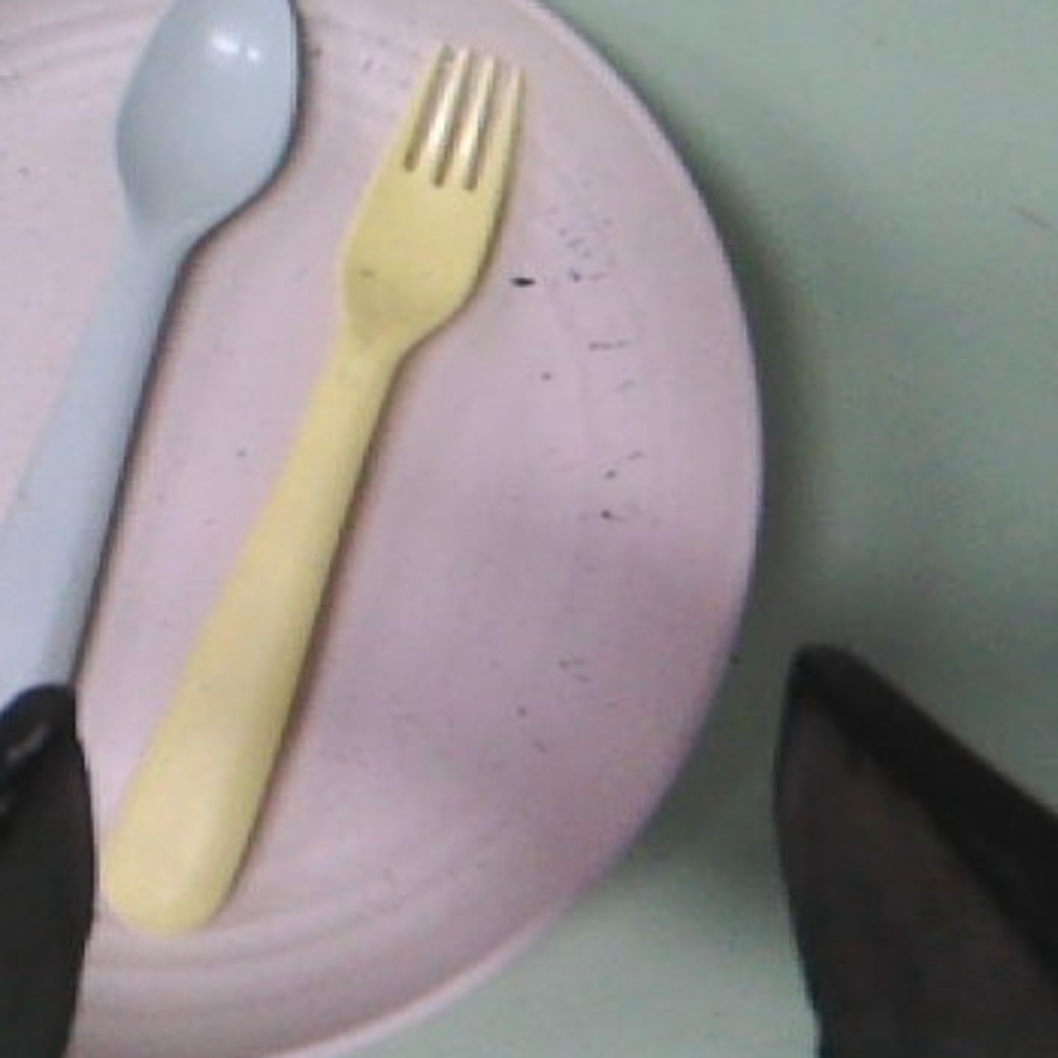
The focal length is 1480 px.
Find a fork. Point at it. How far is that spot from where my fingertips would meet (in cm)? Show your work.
Where the fingertips would meet: at (458, 781), depth ≈ 11.7 cm
Fork: at (324, 470), depth ≈ 25.9 cm
Forward = object depth - fingertip depth = 25.9 - 11.7 = 14.2 cm
Right of the fingertips ≈ -2.0 cm
Down from the fingertips ≈ -1.5 cm
Distance = √(forward² + right² + down²) = √(14.2² + (-2.0)² + (-1.5)²) = 14.4 cm
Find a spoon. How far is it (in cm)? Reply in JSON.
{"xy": [113, 352], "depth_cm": 26.2}
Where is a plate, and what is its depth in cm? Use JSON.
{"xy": [581, 442], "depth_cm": 26.2}
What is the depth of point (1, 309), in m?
0.274
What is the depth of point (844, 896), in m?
0.100
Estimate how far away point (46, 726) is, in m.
0.103
